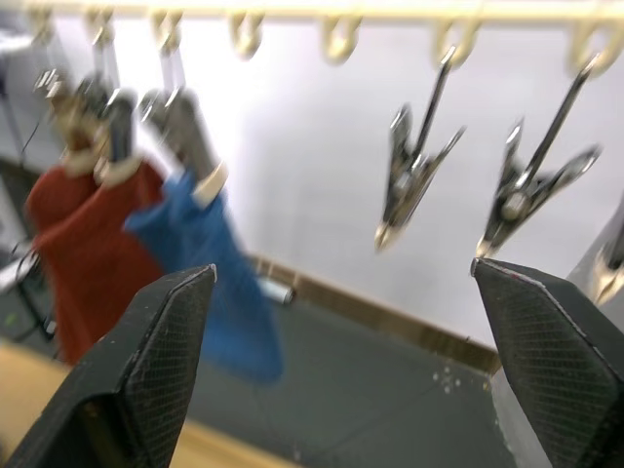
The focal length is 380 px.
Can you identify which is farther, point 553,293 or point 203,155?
point 203,155

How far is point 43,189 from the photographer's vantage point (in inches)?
8.82

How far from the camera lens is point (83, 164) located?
223 millimetres

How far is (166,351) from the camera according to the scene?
0.07 m

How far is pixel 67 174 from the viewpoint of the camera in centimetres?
22.5

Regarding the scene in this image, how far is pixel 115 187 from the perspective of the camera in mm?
229

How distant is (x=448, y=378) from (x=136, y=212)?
1018 mm

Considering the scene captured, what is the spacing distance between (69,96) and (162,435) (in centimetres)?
19.3

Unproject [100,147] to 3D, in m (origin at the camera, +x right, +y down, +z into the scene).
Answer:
(-0.125, -0.050, 0.219)

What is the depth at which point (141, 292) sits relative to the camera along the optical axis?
3.17 inches

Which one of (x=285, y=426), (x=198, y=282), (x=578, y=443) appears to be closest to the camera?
(x=578, y=443)

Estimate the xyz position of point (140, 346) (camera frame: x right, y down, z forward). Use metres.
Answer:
(-0.030, 0.020, 0.065)

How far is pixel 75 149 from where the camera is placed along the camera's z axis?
21.6 cm

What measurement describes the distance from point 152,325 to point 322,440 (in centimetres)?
93.2

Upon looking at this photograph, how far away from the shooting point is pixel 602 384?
0.199ft

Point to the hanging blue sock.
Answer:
(237, 307)

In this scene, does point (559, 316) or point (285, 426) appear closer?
point (559, 316)
